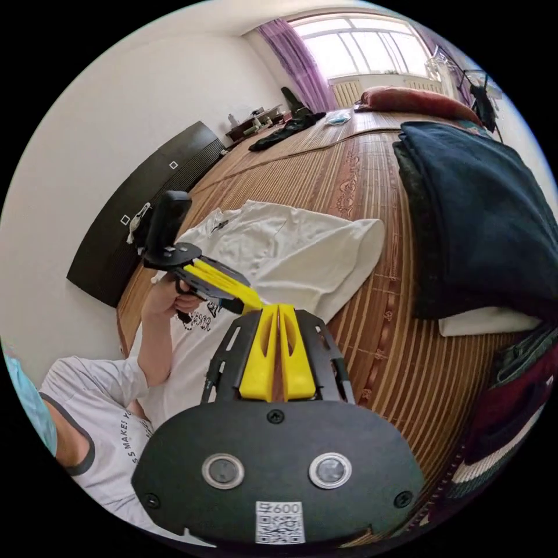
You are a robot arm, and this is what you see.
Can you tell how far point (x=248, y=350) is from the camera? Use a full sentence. Point (x=248, y=350) lies at roughly 0.076 meters from the camera.
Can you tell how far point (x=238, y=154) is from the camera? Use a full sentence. Point (x=238, y=154) lies at roughly 1.030 meters from the camera.
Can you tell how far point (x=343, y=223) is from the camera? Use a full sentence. Point (x=343, y=223) lies at roughly 0.271 meters from the camera.
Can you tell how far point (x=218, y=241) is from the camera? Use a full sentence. Point (x=218, y=241) lies at roughly 0.467 meters from the camera.
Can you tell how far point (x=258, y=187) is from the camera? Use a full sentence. Point (x=258, y=187) lies at roughly 0.511 meters from the camera.
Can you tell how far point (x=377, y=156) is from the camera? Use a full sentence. Point (x=377, y=156) lies at roughly 0.307 meters from the camera.
